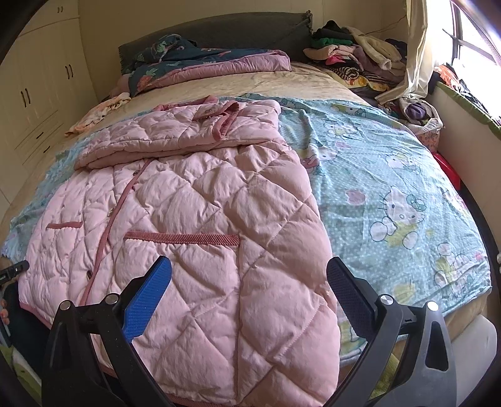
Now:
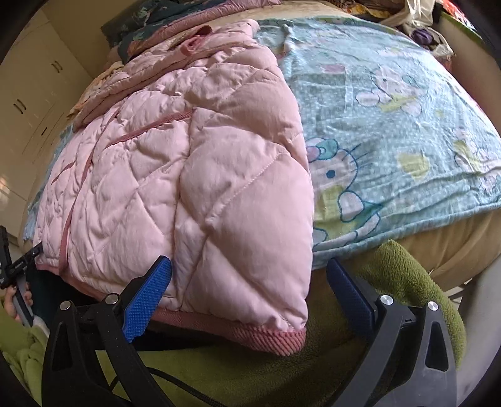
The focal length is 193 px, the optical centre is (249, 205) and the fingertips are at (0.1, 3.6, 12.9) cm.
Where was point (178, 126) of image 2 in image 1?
[228, 257]
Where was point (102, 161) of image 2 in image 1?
[130, 258]
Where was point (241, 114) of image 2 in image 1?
[291, 262]
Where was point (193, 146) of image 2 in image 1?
[248, 286]
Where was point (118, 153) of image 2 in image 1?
[152, 256]
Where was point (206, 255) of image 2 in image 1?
[276, 379]
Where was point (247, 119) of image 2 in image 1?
[297, 269]
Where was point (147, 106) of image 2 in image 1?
[181, 206]
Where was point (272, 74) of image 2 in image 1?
[313, 211]
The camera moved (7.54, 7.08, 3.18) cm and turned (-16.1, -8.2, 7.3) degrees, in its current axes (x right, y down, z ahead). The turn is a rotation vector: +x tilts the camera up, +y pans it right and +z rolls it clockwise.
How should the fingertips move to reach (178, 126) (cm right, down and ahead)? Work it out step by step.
Same point in image 1: (228, 257)
Lens distortion: too large to triangulate
Depth ≈ 15.9 cm
Right of the camera ≈ -6.6 cm
Down from the camera ≈ -7.3 cm
From the fingertips = (right, down, depth) − fingertips = (-6.6, -7.3, 15.9) − (0.1, 3.6, 12.9) = (-6.7, -10.9, 3.0) cm
Is that point where the fingertips would close? no
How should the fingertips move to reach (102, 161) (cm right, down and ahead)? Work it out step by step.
Same point in image 1: (130, 258)
Lens distortion: too large to triangulate
Depth ≈ 18.2 cm
Right of the camera ≈ -18.2 cm
Down from the camera ≈ -5.4 cm
From the fingertips = (right, down, depth) − fingertips = (-18.2, -5.4, 18.2) − (0.1, 3.6, 12.9) = (-18.3, -9.0, 5.3) cm
Is that point where the fingertips would close? no
